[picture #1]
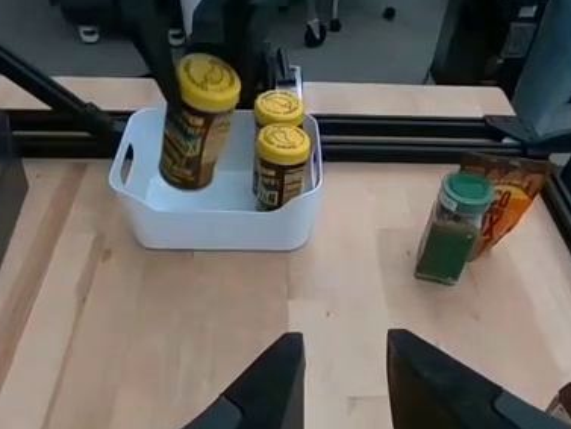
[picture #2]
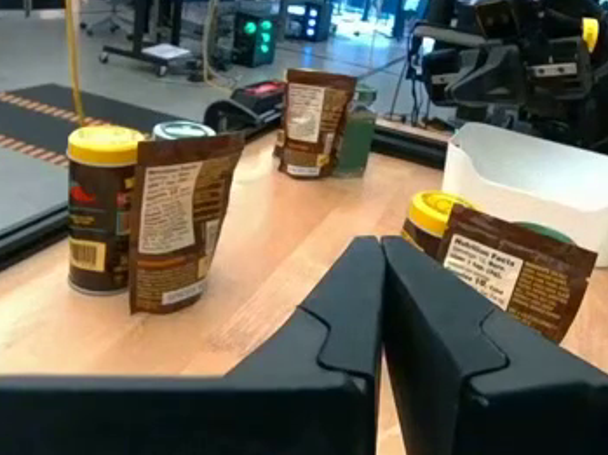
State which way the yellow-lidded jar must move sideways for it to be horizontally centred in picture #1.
right

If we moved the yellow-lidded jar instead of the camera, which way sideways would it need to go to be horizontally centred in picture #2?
left

